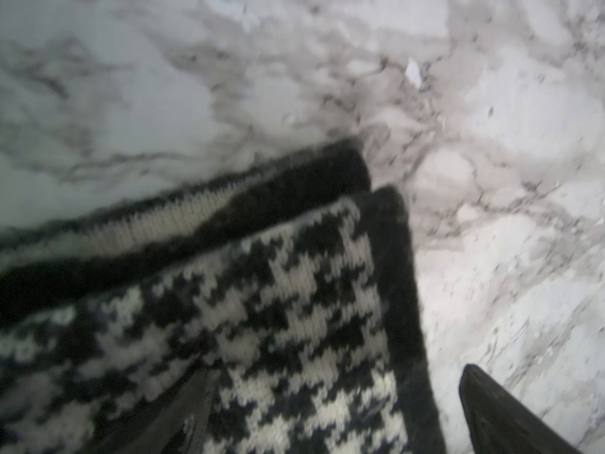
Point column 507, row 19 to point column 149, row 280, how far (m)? 0.211 m.
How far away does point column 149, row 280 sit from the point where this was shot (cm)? 9.2 cm.
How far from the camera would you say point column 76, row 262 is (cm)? 9.3 cm.
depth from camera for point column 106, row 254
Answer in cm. 9.5 cm.
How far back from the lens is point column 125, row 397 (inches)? 3.7 in.
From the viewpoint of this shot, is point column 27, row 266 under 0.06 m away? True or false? False.
